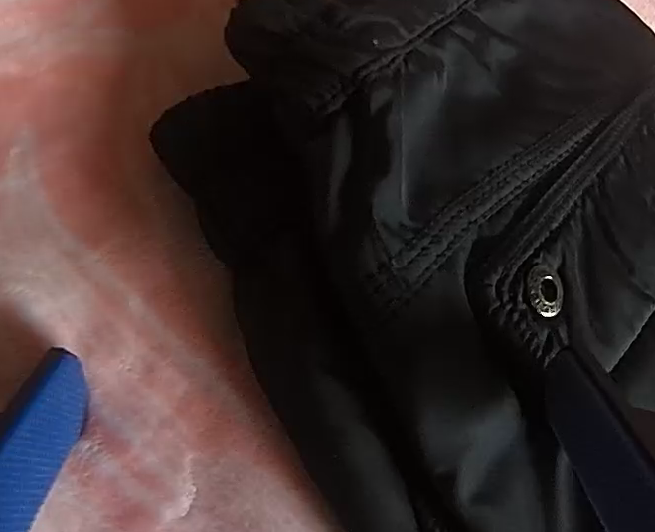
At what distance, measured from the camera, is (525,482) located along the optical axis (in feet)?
0.390

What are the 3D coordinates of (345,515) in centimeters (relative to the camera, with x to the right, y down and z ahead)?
(0.4, 5.2, 11.9)

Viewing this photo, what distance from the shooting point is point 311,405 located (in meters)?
0.120

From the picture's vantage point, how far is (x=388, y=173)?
11.6 centimetres

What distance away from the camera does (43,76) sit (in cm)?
13.7

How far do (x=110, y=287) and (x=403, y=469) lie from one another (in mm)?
72

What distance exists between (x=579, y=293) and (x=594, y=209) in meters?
0.025

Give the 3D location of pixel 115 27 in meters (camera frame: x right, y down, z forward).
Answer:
(-0.058, -0.064, 0.151)

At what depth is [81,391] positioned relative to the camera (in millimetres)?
111

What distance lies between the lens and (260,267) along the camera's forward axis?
0.129 m

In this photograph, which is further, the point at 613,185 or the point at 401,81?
the point at 613,185

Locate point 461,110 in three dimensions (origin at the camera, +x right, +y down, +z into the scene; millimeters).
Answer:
(33, -37, 144)

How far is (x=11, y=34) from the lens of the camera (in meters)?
0.137

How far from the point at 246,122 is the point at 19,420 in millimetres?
80

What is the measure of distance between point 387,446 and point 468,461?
16mm

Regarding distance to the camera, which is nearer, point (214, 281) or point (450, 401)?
point (450, 401)

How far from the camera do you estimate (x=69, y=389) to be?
105 mm

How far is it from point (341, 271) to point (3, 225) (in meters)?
0.074

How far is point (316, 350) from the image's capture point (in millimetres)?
120
